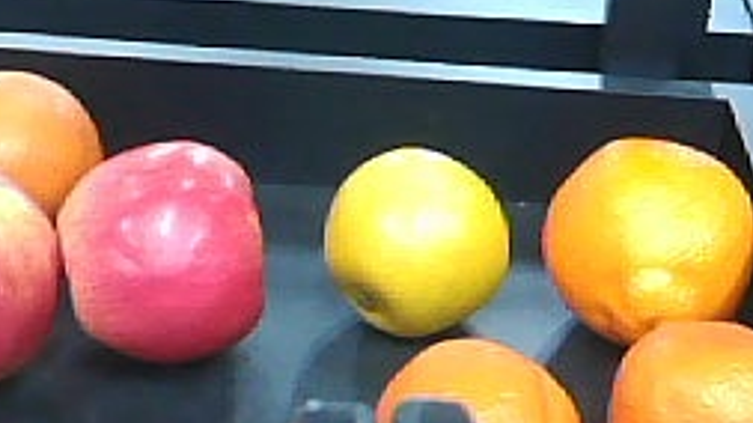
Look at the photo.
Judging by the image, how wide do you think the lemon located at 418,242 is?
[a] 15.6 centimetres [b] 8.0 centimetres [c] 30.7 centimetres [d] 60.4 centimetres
[b] 8.0 centimetres
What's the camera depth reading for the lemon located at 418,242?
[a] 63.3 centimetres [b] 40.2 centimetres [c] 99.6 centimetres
[a] 63.3 centimetres
